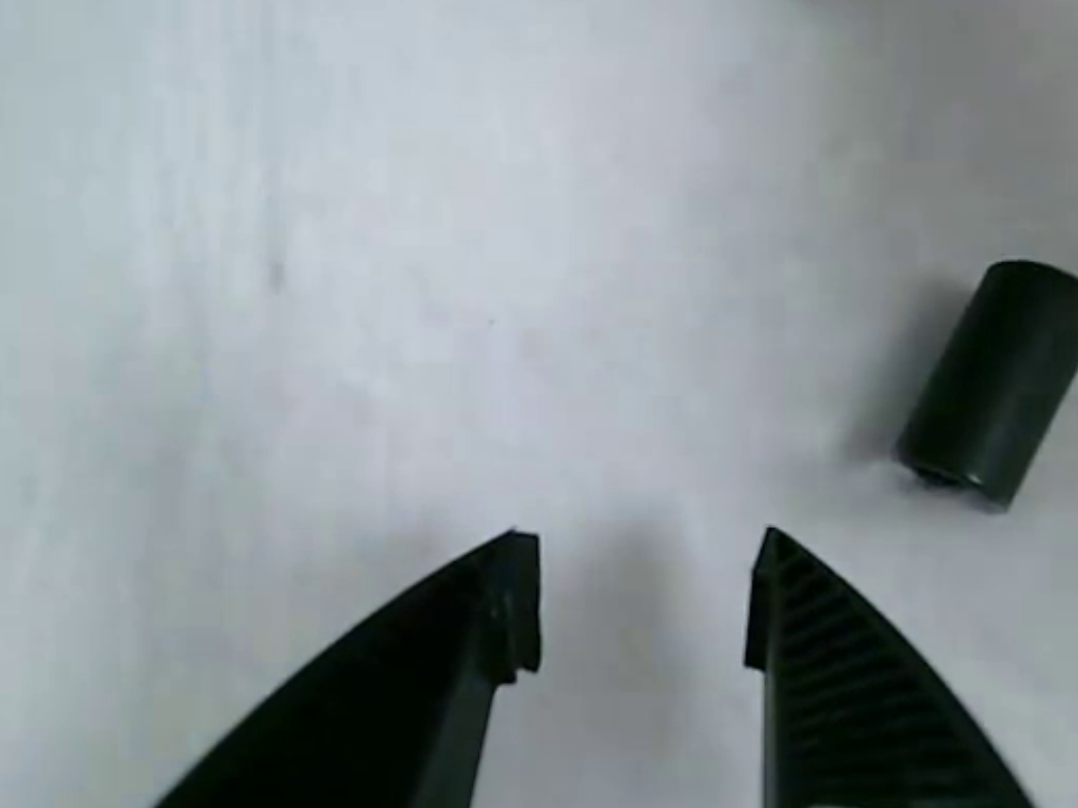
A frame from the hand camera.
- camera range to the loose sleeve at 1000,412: 13.3 cm
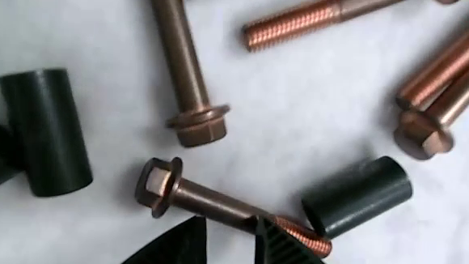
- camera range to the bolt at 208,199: 12.1 cm
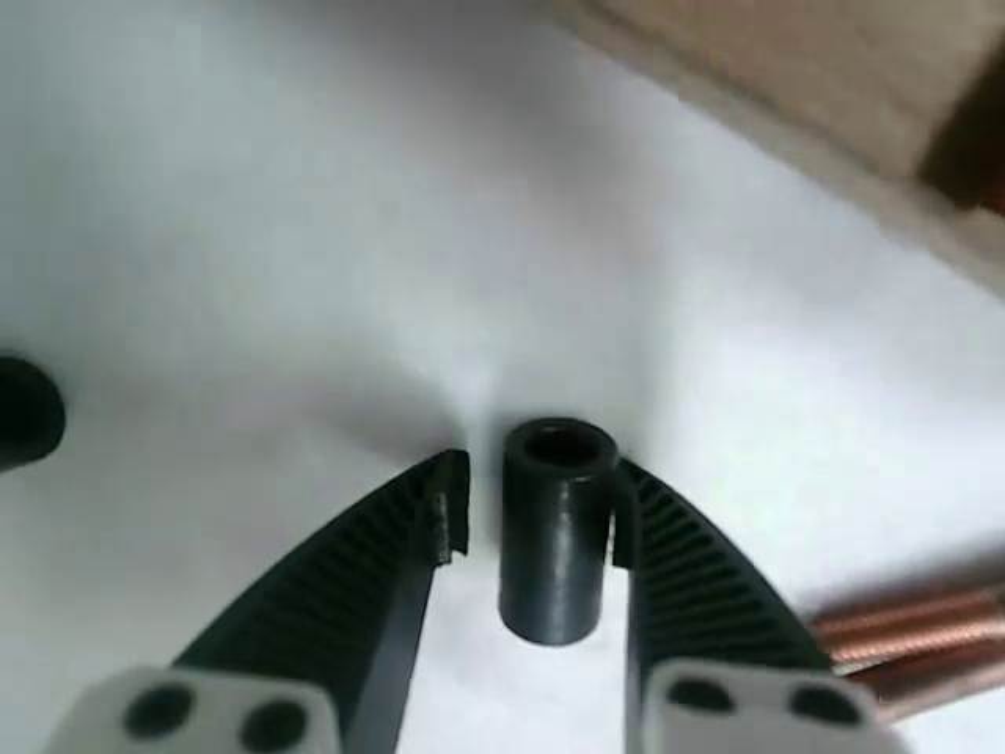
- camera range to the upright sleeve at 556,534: 10.7 cm
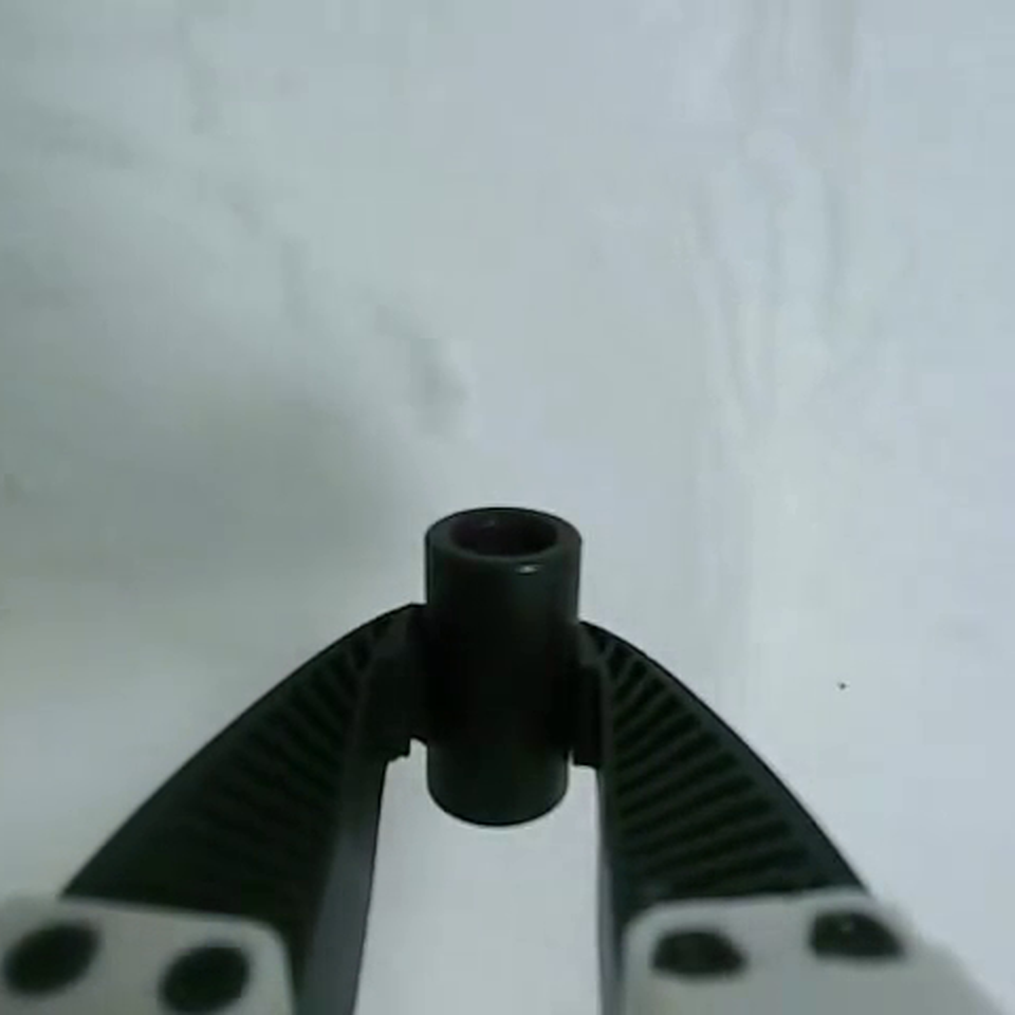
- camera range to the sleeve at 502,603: 11.4 cm
